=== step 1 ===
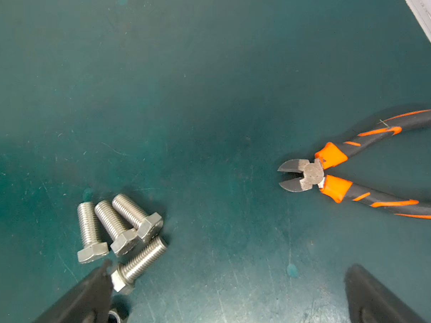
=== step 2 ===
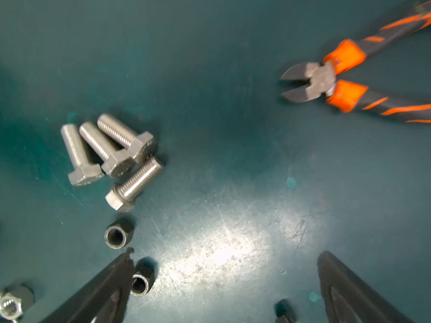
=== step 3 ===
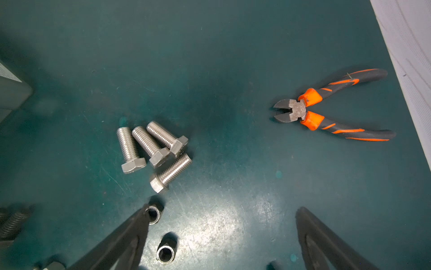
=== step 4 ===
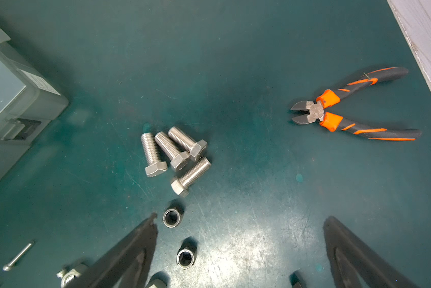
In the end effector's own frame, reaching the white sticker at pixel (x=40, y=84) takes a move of 0.240 meters to the left, 0.040 meters up and 0.151 meters forward.
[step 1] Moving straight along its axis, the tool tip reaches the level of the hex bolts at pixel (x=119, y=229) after 0.106 meters.
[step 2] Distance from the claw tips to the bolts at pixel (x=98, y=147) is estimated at 0.141 meters.
